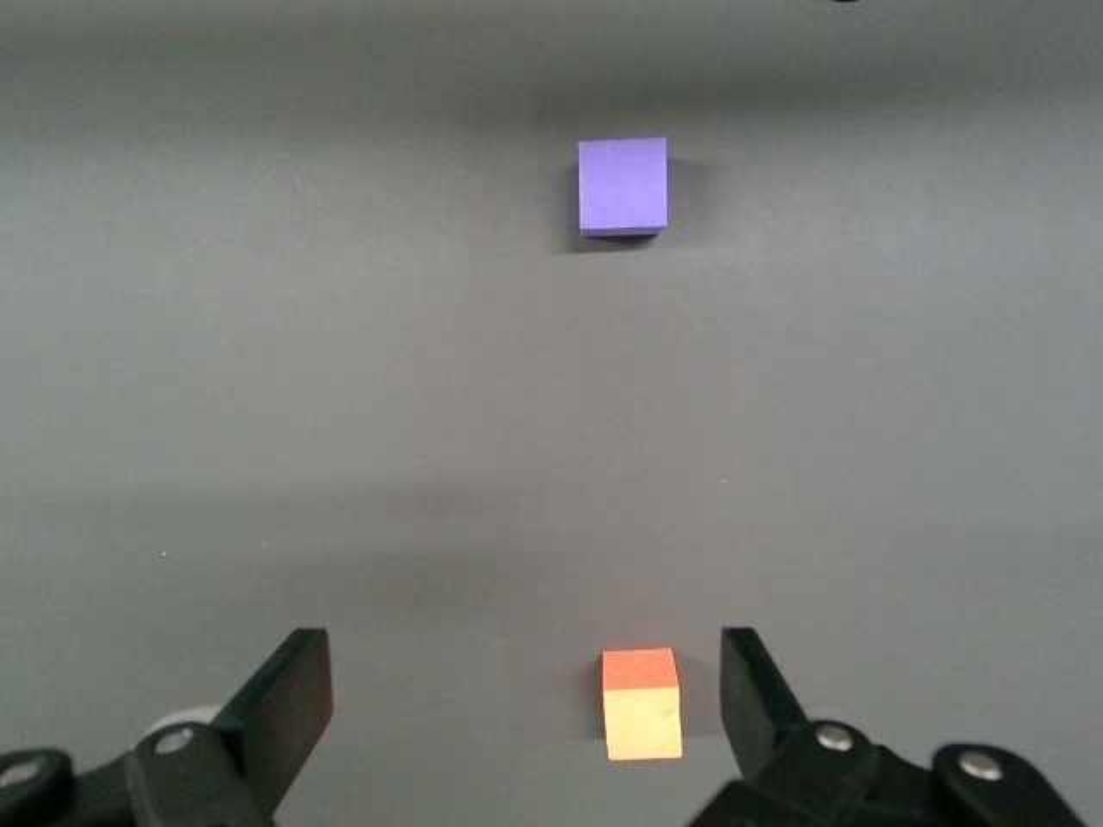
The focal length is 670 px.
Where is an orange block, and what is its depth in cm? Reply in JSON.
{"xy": [641, 700], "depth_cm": 53.7}
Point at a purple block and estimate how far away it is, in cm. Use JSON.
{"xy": [624, 185], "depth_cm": 47.7}
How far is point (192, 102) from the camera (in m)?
0.537
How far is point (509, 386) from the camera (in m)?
0.557
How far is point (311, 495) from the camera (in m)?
0.583
